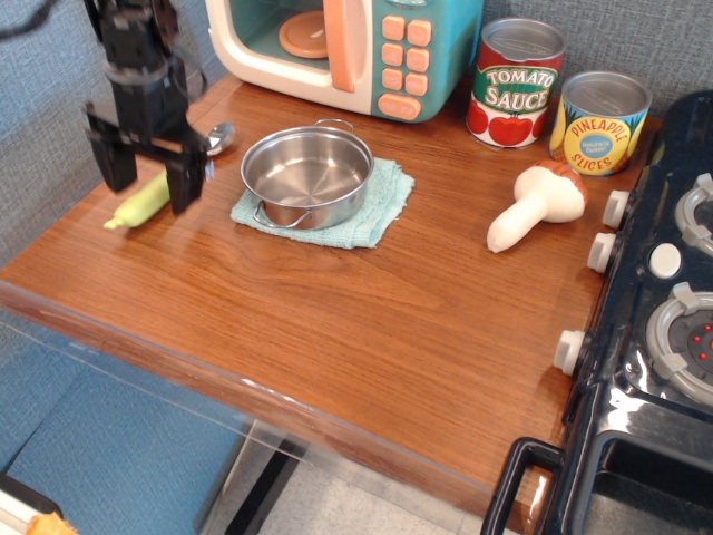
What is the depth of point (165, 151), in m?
0.480
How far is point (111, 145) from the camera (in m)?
0.486
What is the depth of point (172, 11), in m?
0.435
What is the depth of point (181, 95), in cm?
47.7
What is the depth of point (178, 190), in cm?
48.1
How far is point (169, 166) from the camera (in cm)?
46.8
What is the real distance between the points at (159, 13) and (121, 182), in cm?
15.2
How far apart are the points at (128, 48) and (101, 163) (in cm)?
10.6
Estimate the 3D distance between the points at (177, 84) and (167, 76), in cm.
1.5
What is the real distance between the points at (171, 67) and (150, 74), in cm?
2.6
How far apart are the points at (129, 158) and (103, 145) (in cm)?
3.5
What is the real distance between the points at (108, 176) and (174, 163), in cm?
7.0
